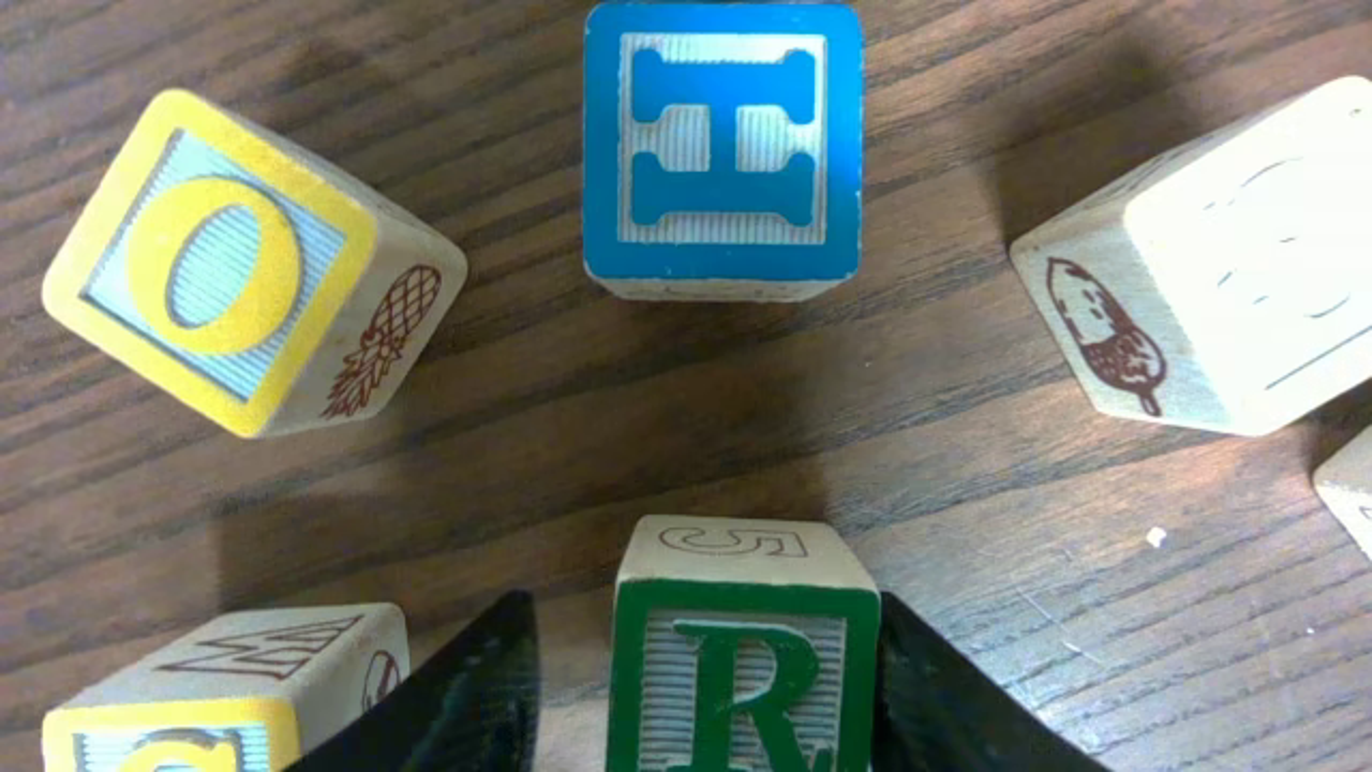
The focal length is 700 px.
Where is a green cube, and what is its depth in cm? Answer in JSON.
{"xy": [744, 592], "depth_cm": 7.7}
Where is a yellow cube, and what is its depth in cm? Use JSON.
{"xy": [230, 700], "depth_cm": 7.9}
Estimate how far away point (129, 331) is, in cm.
7.7
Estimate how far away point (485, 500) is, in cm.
10.8
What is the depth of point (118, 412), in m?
0.108
